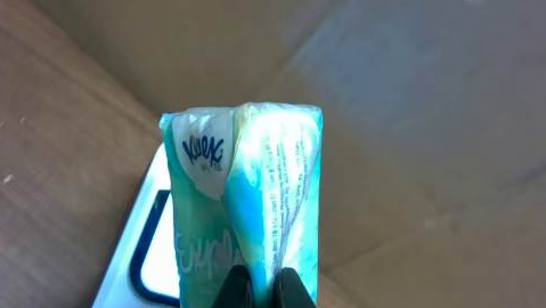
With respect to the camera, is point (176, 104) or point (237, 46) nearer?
point (237, 46)

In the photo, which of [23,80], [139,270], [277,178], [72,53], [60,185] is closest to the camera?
[277,178]

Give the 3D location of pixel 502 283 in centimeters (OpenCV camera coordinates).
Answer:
(15.5, 8.8, 24.8)

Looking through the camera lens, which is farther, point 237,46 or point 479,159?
point 237,46

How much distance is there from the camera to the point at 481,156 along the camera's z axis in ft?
0.68

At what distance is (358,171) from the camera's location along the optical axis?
0.25 m

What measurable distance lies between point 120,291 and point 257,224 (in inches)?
4.49

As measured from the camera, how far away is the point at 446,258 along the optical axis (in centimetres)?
25.8

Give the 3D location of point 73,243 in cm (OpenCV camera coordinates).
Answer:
(-12.1, 5.4, 22.5)

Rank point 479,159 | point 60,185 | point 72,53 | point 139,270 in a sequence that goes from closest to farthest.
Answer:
point 139,270
point 479,159
point 60,185
point 72,53

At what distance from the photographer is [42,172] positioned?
0.24 metres

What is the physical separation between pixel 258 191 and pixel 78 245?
0.19 m

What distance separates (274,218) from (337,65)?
15.3 cm

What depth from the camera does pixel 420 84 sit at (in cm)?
20.2

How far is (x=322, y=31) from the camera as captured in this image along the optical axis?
0.693 ft

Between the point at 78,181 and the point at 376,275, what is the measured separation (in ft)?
0.76

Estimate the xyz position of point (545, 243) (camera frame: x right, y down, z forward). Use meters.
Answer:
(0.163, 0.054, 0.218)

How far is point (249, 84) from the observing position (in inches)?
10.02

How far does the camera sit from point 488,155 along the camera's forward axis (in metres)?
0.21

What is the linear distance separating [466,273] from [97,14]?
1.093ft

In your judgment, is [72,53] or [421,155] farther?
[72,53]

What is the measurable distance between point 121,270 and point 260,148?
12.0 centimetres

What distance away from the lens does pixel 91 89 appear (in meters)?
0.28
